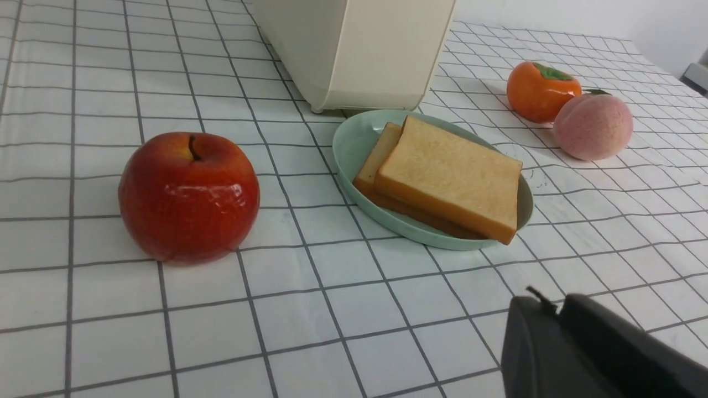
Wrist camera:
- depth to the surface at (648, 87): 0.896 metres
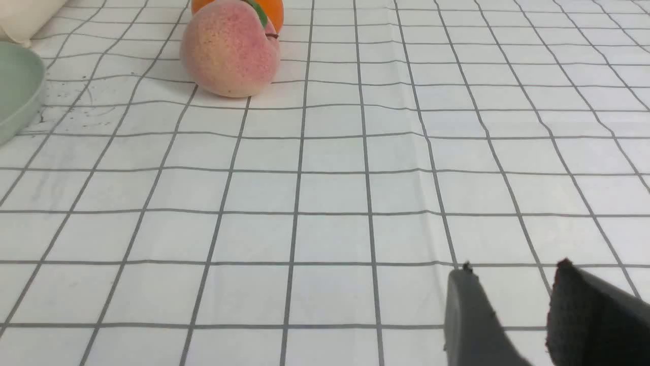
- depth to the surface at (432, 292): 0.253 metres
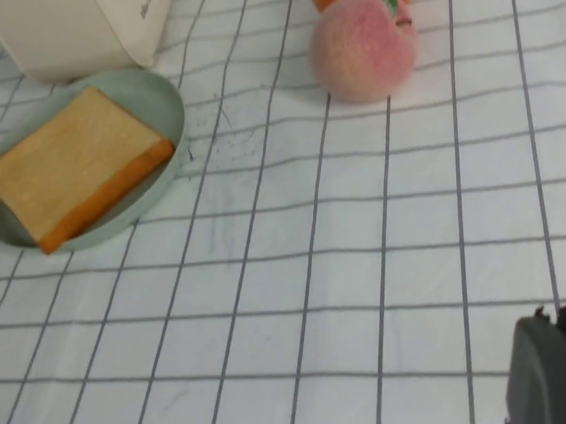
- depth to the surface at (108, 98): 0.523 metres
